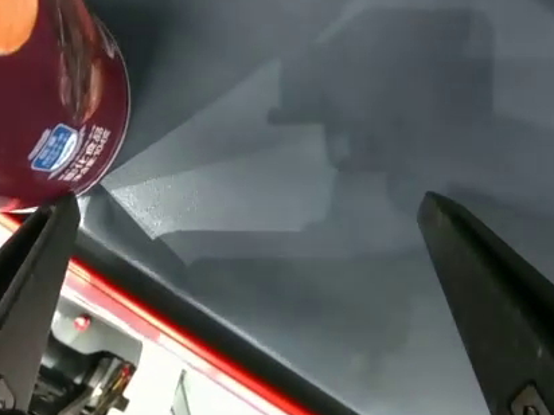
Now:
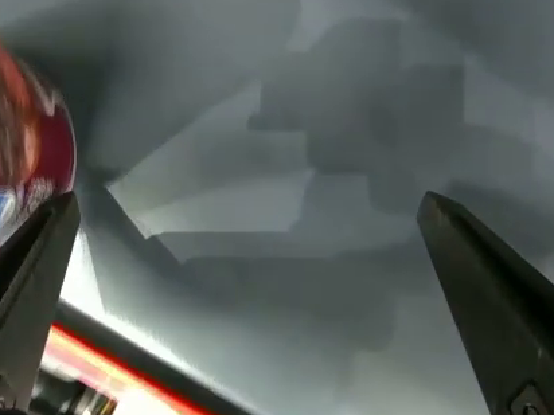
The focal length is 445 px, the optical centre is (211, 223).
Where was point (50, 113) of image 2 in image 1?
[111, 56]
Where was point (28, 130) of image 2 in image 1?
[94, 68]
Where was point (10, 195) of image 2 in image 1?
[73, 129]
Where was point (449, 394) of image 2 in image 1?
hidden
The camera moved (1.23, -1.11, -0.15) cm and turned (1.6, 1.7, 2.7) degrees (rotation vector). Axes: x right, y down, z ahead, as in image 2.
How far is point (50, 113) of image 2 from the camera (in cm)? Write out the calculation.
Same point in image 1: (111, 56)
Lens distortion: small
Without the rotation = (111, 56) rotated by (-1.6, -1.7, -2.7) degrees = (91, 74)
Disparity in x = 91 - 50 = 41 px
Pixels from centre = 91 - 211 = -120 px
Depth = (focal length × move right - pixels from centre × move ahead) / disparity = (445 × 1.23 - (-120) × (-0.15)) / 41 = (547.35 - 18) / 41 = 529.35 / 41 = 12.9 cm
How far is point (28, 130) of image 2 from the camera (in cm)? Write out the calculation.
Same point in image 1: (94, 68)
Lens distortion: small
Without the rotation = (94, 68) rotated by (-1.6, -1.7, -2.7) degrees = (74, 87)
Disparity in x = 74 - 28 = 46 px
Pixels from centre = 74 - 211 = -137 px
Depth = (focal length × move right - pixels from centre × move ahead) / disparity = (445 × 1.23 - (-137) × (-0.15)) / 46 = (547.35 - 20.55) / 46 = 526.8 / 46 = 11.5 cm
